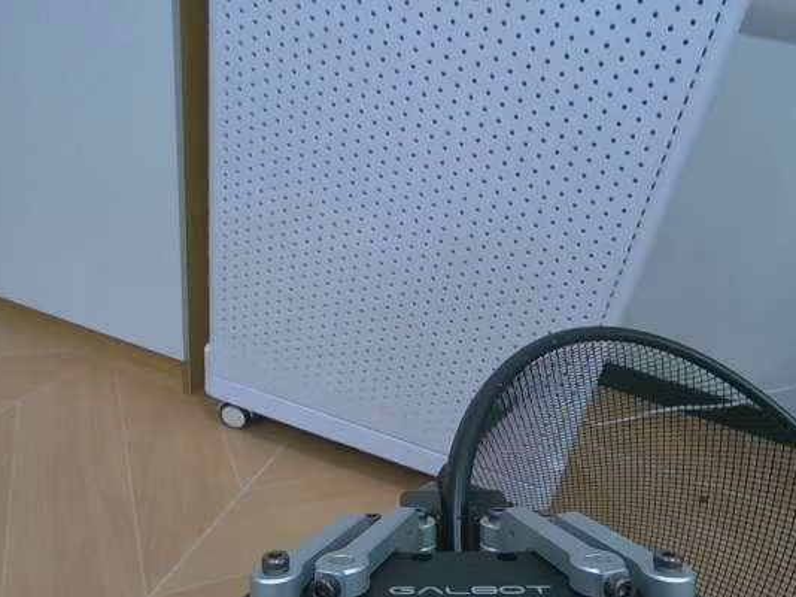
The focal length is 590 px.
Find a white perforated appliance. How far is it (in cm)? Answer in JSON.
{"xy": [443, 175], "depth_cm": 66.2}
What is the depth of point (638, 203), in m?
0.617
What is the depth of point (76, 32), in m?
0.749
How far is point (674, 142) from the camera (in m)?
0.585
